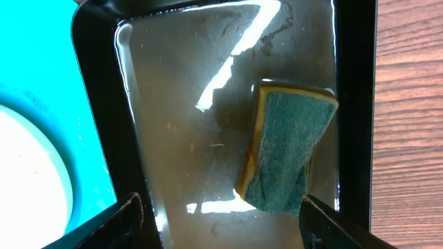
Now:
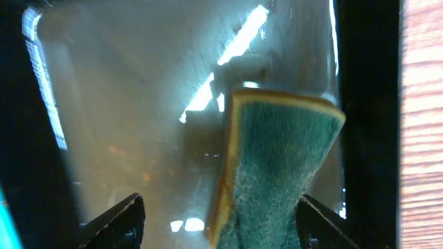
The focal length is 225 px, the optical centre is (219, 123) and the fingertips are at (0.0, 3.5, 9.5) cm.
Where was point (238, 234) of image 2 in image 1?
[261, 184]
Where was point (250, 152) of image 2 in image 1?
[271, 127]
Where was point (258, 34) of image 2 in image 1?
[278, 43]
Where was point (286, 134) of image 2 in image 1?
[297, 115]
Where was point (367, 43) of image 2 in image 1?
[355, 52]
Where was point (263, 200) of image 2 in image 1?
[279, 160]
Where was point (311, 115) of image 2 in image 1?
[315, 101]
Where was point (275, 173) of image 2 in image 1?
[288, 141]
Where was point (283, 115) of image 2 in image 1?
[295, 102]
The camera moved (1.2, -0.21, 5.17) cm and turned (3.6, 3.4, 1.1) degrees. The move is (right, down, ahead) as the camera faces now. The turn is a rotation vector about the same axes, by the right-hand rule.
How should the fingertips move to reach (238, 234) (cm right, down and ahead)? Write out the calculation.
In image 1: (261, 184)
Lens distortion: small
Corrected for the turn = (261, 184) rotated by (-3.6, -3.4, -1.1) degrees = (249, 198)
Shift in y = 198 - 234 = -36 px
Pixels from centre = 198 - 123 = 75 px
Depth = (focal length * move down - pixels from centre * move ahead) / shift = (225 * (-0.21) - 75 * 5.17) / (-36) = (-47.25 - 387.75) / (-36) = -435 / (-36) = 12.1 cm
Right of the camera = (x - centre x) * depth / focal length = (238 - 219) * 12.1 / 225 = 1.0 cm
Down from the camera = (y - centre y) * depth / focal length = (234 - 123) * 12.1 / 225 = 6.0 cm
From the fingertips = (right, down, depth) - fingertips = (1.0, 6.0, 12.1) - (0.0, 3.5, 9.5) = (1.0, 2.5, 2.6) cm
Between the fingers? no
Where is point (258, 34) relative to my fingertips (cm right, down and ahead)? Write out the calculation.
In image 1: (278, 43)
Lens distortion: small
Corrected for the turn = (278, 43) rotated by (-3.6, -3.4, -1.1) degrees = (262, 59)
Shift in y = 59 - 34 = 25 px
Pixels from centre = 59 - 123 = -64 px
Depth = (focal length * move down - pixels from centre * move ahead) / shift = (225 * (-0.21) - (-64) * 5.17) / 25 = (-47.25 - (-330.88)) / 25 = 283.63 / 25 = 11.3 cm
Right of the camera = (x - centre x) * depth / focal length = (258 - 219) * 11.3 / 225 = 2.0 cm
Down from the camera = (y - centre y) * depth / focal length = (34 - 123) * 11.3 / 225 = -4.5 cm
From the fingertips = (right, down, depth) - fingertips = (2.0, -4.5, 11.3) - (0.0, 3.5, 9.5) = (2.0, -8.0, 1.8) cm
Between the fingers? no
